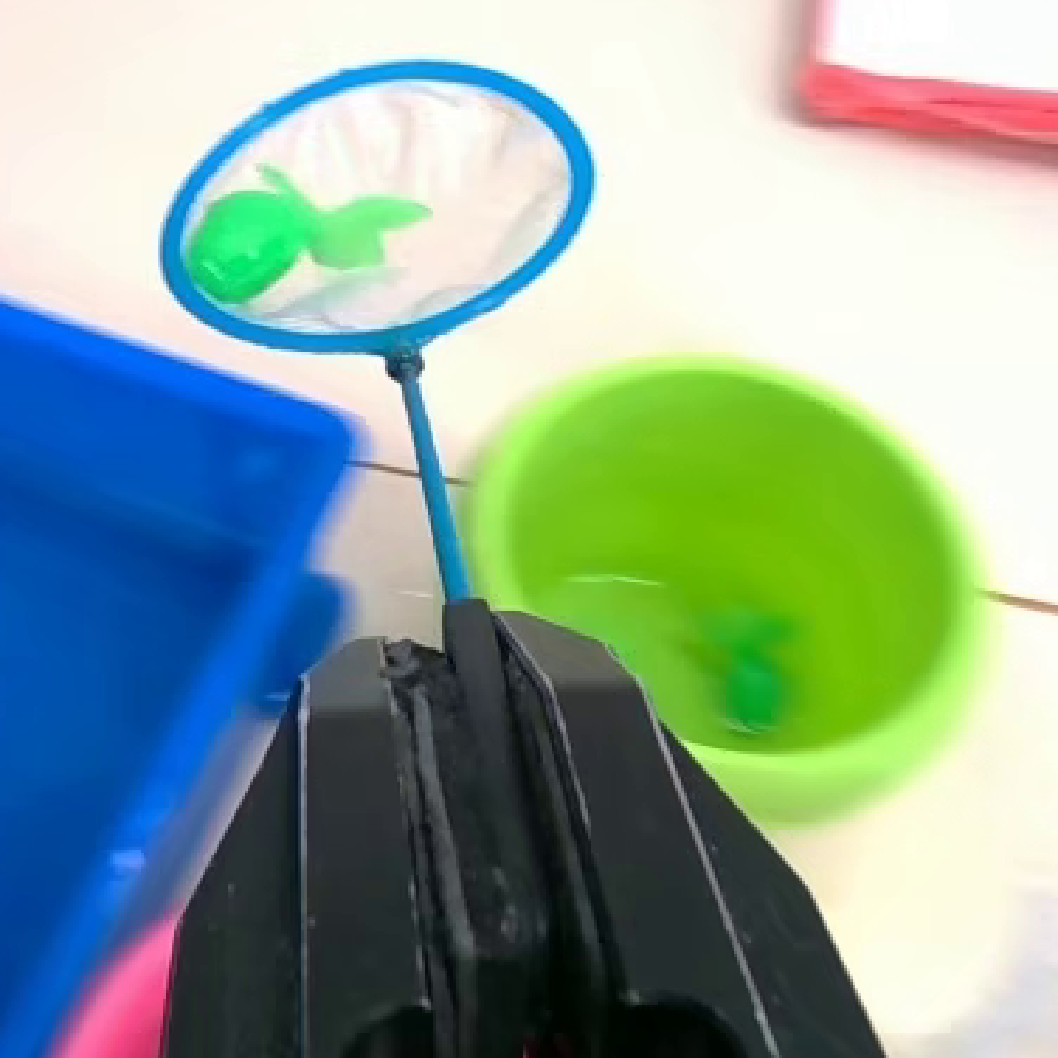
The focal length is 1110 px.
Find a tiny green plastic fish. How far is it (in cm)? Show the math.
Pixel: (249, 234)
Edge pixels: (186, 253), (387, 197)
Size in the image = √((387 − 186)² + (253 − 197)²) = 209 px
True size ≈ 3.9 cm
Distance = focal length × true size / size in the image = 1110 × 3.9 / 209 = 20.7 cm
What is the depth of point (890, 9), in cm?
44.7
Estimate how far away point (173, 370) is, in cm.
28.0
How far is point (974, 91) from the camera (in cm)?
42.0
